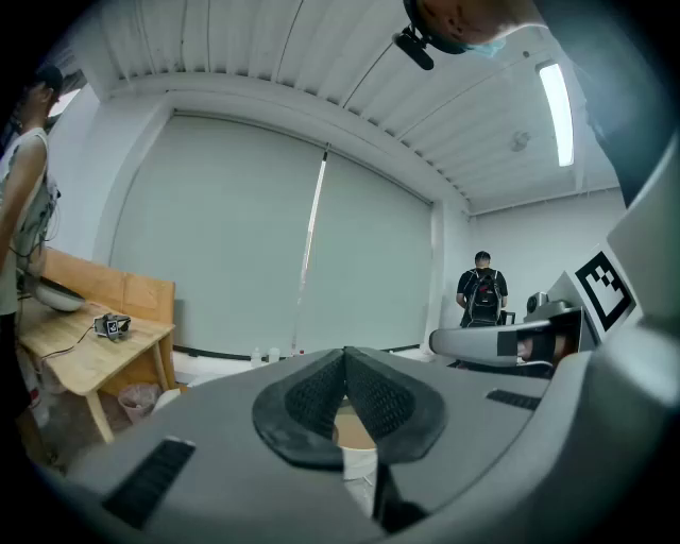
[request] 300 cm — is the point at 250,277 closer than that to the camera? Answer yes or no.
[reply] Yes
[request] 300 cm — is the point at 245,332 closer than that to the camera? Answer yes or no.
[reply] Yes
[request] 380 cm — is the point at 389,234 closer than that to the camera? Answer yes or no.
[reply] Yes
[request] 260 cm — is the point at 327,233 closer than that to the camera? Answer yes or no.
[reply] Yes
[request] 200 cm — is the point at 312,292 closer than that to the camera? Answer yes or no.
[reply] Yes
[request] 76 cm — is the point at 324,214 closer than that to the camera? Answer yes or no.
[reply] No
